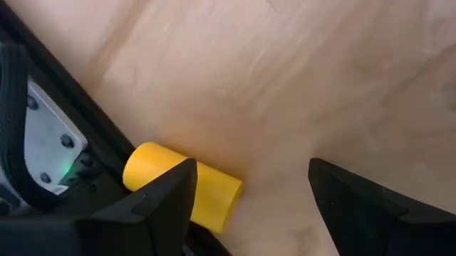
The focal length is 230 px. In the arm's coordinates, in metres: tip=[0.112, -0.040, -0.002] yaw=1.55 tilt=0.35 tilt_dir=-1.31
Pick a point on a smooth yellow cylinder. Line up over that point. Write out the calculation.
Smooth yellow cylinder: pixel (214, 194)
Going straight down, the gripper lands at: (259, 152)
Gap right in the image ≈ -0.017 m
Gap up in the image ≈ -0.015 m
Image right, in the arm's axes = (cos(yaw), sin(yaw)) = (cos(1.55), sin(1.55)) = (0.021, 1.000)
Image up, in the arm's axes = (-sin(yaw), cos(yaw)) = (-1.000, 0.021)
Move = gap right · image right + gap up · image up = -0.017 · (0.021, 1.000) + (-0.015) · (-1.000, 0.021) = (0.015, -0.017) m
Goal = tip + move = (0.112, -0.040) + (0.015, -0.017) = (0.127, -0.057) m
Length of the move = √(0.015² + (-0.017)²) = 0.023 m
Already lined up (within 0.02 m)? 0.023 ≥ 0.02, so no
